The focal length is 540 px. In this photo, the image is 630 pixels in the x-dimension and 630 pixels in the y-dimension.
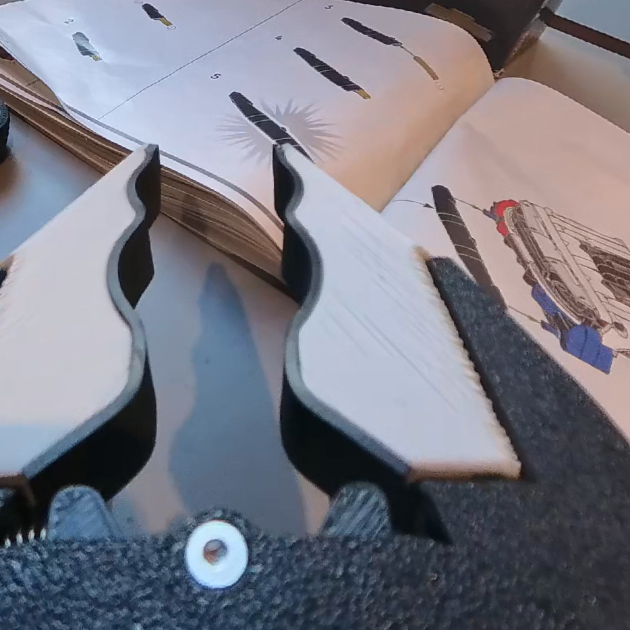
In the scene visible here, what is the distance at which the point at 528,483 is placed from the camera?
0.237 feet

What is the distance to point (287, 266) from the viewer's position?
11.1 cm

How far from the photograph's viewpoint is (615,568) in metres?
0.07

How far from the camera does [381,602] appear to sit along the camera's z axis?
56 millimetres

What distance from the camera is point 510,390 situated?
8.2cm

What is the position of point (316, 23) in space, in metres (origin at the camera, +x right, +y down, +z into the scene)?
(0.001, -0.167, 0.290)

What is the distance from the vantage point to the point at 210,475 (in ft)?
0.60

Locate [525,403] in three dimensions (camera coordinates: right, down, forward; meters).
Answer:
(0.026, 0.010, 0.081)

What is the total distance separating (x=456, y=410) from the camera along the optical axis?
3.08 inches

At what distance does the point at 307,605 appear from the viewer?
0.180 ft

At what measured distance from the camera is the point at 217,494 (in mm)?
179
